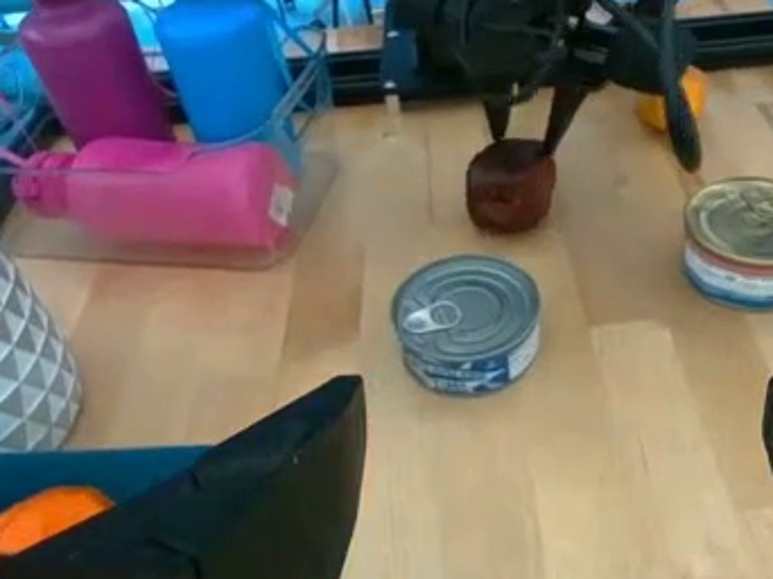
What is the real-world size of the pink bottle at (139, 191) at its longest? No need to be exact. 20 cm
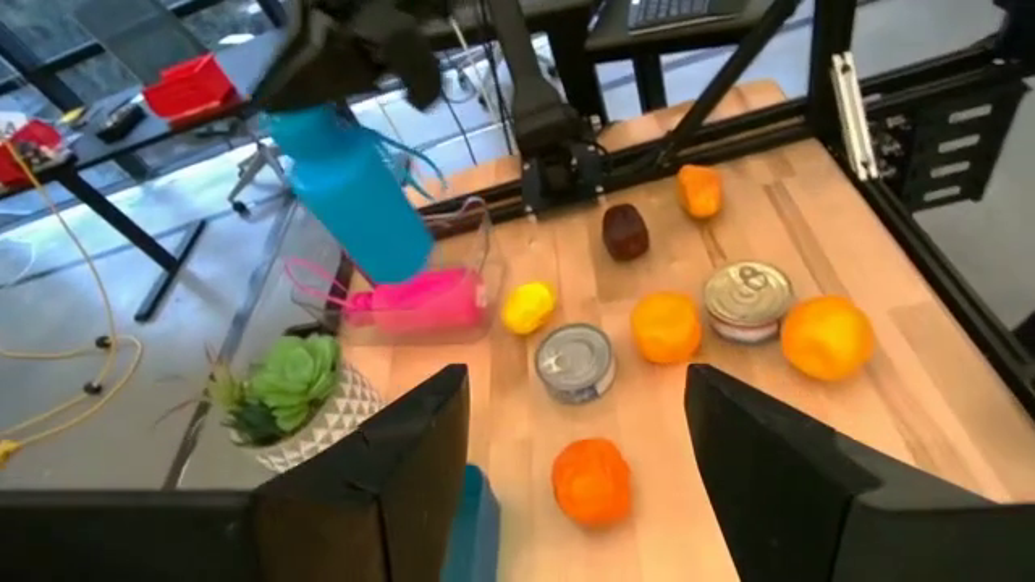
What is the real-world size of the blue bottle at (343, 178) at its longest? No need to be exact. 16 cm
